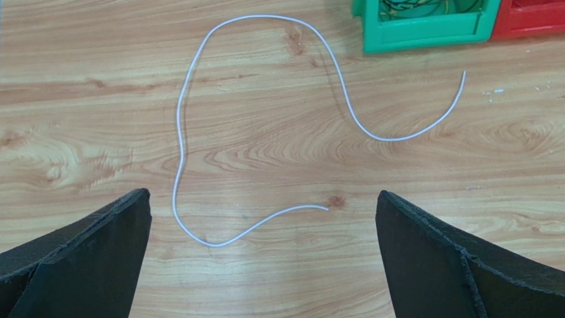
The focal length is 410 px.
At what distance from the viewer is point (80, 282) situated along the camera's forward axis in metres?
0.09

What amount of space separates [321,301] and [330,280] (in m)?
0.02

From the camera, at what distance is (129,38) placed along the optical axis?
1.385ft

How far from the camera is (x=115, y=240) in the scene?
0.364ft

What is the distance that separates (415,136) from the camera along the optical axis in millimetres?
403

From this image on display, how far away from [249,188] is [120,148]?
13.7 cm

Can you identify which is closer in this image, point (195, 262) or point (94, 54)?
point (195, 262)

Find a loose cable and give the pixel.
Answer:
[258, 16]

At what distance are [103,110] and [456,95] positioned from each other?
0.36 metres

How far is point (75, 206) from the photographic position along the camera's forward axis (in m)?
0.39

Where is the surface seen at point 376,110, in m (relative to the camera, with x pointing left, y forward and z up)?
(-0.094, 0.408, 0.048)

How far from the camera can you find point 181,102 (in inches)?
16.11

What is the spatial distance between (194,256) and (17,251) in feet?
1.00

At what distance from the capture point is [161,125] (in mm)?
405

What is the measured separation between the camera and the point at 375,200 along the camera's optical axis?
0.39 meters

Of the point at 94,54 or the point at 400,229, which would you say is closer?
the point at 400,229

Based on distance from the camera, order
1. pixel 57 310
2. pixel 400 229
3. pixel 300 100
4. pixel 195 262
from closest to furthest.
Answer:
pixel 57 310 → pixel 400 229 → pixel 195 262 → pixel 300 100

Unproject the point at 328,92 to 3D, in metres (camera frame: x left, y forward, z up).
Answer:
(-0.046, 0.411, 0.067)
